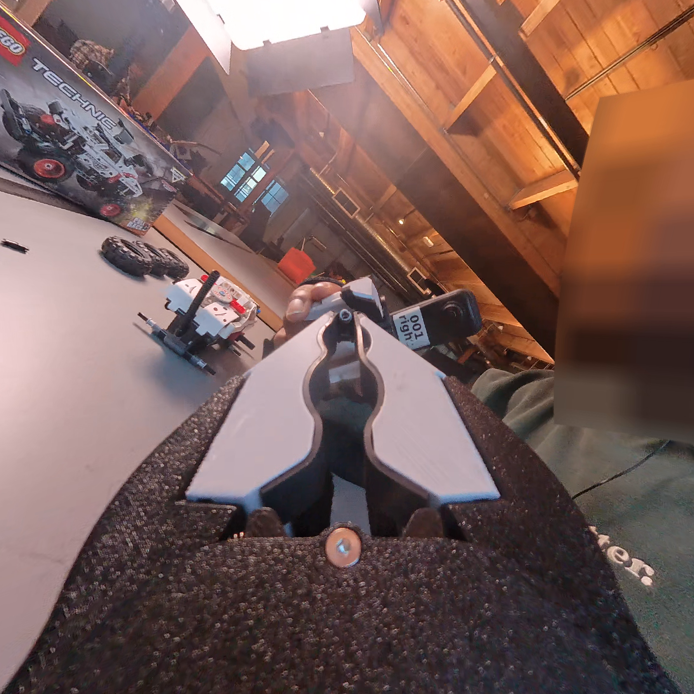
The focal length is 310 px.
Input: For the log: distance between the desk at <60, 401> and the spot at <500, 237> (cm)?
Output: about 471.6 cm
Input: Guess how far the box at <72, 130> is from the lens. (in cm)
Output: about 39.9 cm
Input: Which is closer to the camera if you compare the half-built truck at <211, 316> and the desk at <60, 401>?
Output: the desk
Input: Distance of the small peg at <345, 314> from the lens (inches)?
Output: about 5.3 in
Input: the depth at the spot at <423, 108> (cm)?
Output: about 365.5 cm
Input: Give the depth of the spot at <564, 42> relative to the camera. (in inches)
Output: about 93.2 in
